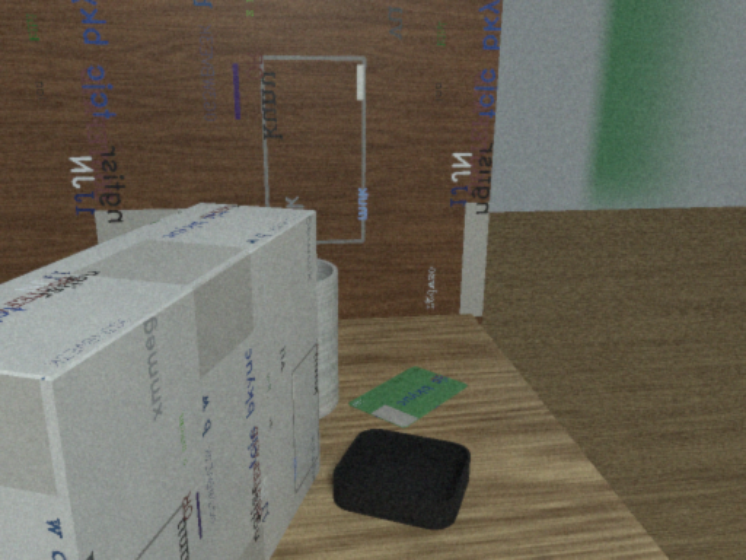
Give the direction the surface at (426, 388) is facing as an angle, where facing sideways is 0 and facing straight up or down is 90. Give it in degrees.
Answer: 90
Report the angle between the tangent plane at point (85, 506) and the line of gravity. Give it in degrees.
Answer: 0
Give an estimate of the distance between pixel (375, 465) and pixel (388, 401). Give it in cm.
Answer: 8.6
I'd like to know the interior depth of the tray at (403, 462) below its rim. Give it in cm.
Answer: 1.5
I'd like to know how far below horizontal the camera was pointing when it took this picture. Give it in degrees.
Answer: 18
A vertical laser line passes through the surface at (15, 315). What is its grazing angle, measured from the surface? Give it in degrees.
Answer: 90
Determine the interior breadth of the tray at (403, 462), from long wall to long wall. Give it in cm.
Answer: 6.2
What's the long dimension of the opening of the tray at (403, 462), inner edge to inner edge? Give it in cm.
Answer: 7.0
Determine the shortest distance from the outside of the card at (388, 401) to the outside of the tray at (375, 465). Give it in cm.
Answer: 3.3
